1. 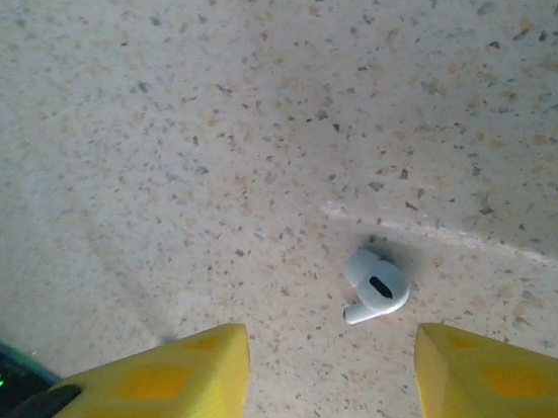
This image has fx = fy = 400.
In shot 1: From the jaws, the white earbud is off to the right as seen in the photo.
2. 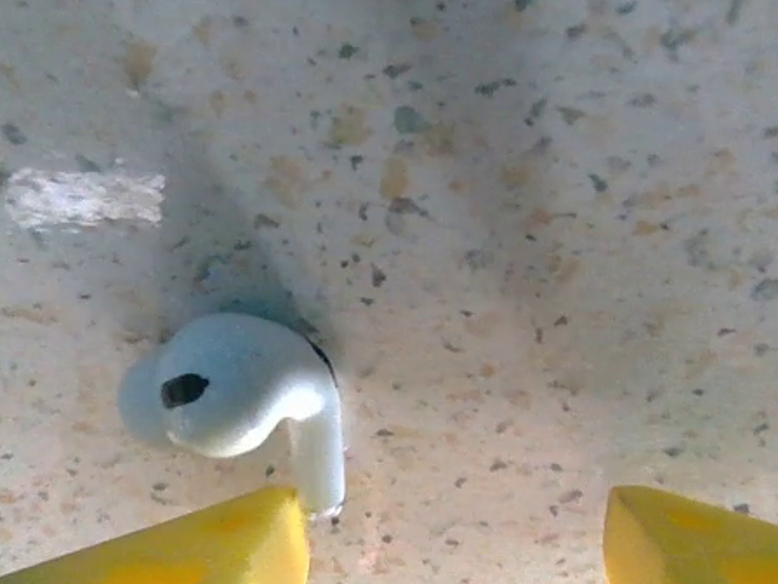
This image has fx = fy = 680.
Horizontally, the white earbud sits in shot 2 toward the left.
